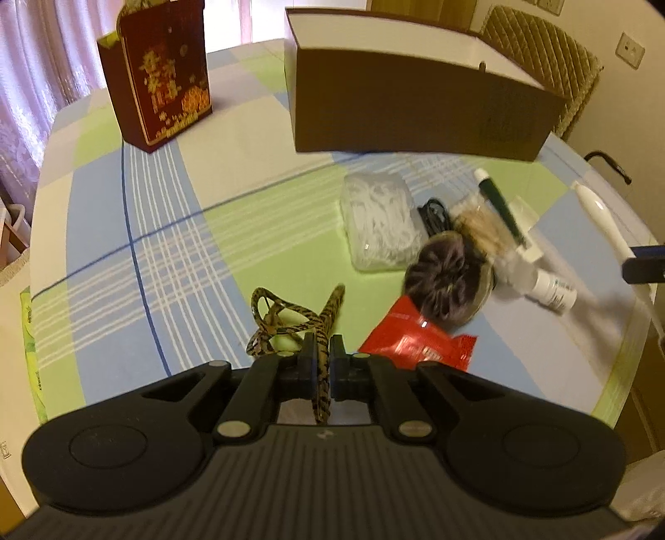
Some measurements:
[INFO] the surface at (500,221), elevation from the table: 1.4 inches
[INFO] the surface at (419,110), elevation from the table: 2.2 inches
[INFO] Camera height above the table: 7.8 inches
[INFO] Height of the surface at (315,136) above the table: 0.8 inches
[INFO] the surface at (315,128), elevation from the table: 1.2 inches
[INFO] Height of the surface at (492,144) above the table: 0.9 inches
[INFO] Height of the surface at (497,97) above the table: 3.5 inches
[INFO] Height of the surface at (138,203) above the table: 0.0 inches
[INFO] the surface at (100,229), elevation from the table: 0.0 inches
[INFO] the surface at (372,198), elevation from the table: 0.9 inches
